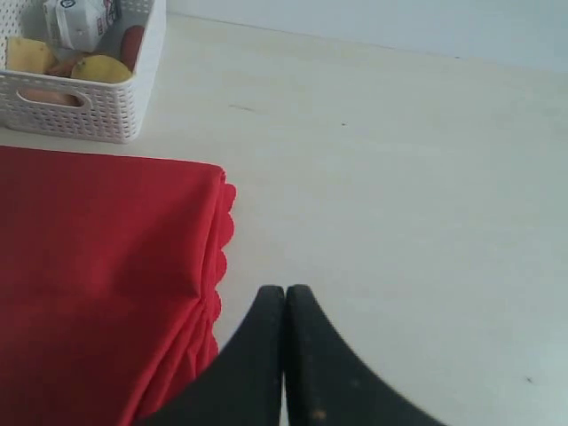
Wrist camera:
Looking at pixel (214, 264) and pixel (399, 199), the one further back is pixel (399, 199).
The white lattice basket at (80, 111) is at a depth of 403 mm.
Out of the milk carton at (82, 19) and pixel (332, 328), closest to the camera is pixel (332, 328).
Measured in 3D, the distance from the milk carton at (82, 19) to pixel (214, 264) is 285 mm.
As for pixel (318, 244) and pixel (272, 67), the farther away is pixel (272, 67).
